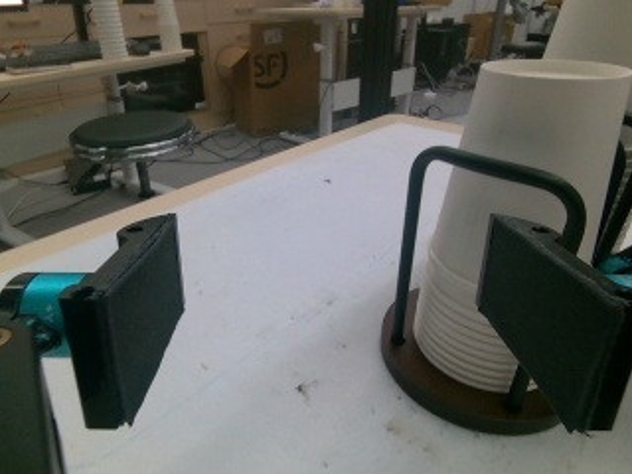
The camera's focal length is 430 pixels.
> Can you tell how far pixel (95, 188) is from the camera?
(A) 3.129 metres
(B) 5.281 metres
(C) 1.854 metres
C
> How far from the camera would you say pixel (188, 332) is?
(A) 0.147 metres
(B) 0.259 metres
B
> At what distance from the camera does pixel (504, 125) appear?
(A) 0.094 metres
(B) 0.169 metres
B
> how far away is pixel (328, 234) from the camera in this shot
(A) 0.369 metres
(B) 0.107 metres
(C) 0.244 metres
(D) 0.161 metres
A
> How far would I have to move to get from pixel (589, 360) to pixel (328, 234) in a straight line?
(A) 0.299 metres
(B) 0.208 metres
A
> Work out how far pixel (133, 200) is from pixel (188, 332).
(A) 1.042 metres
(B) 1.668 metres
B
